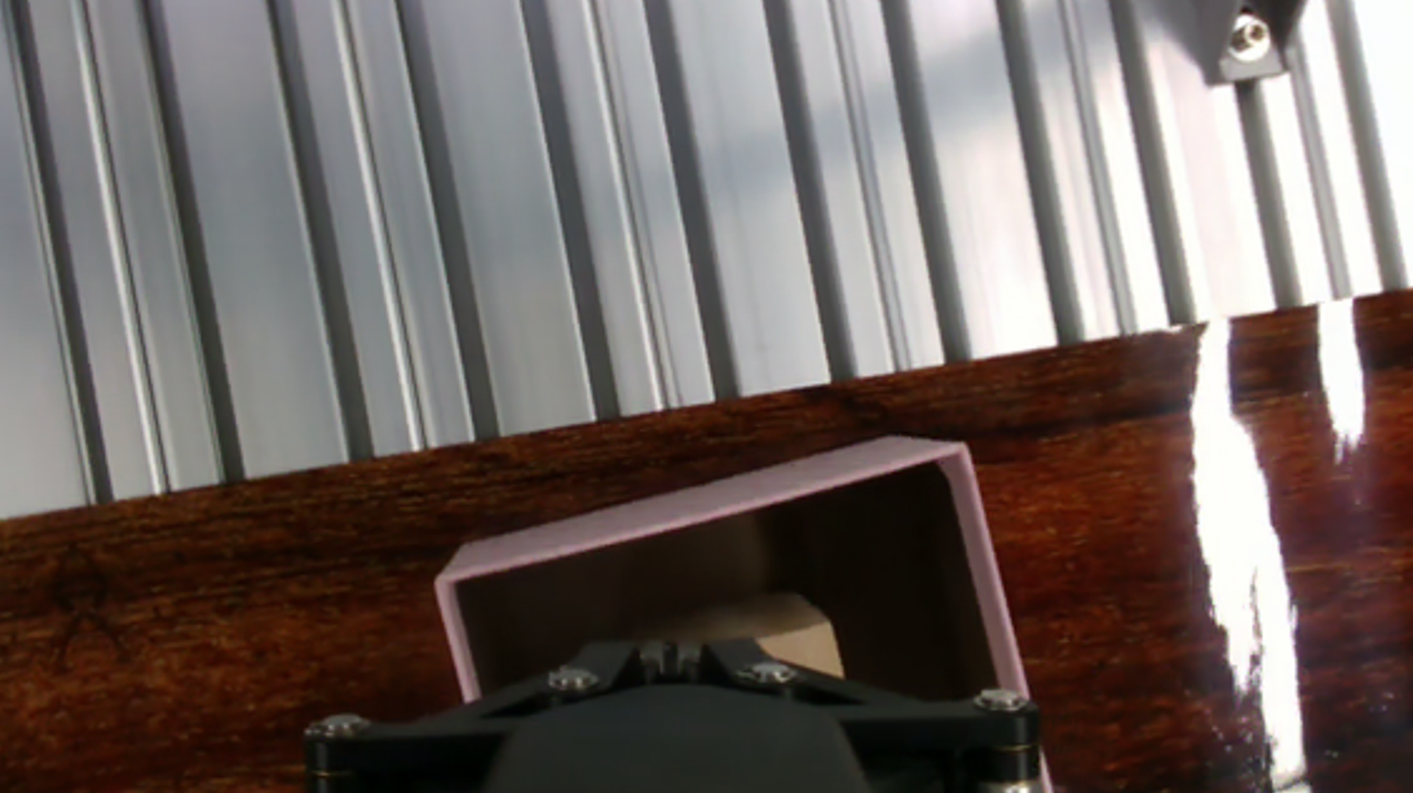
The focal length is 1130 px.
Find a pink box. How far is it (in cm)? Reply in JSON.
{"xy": [852, 528], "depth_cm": 37.7}
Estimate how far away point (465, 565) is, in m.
0.302
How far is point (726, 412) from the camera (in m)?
0.378
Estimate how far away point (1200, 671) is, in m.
0.392
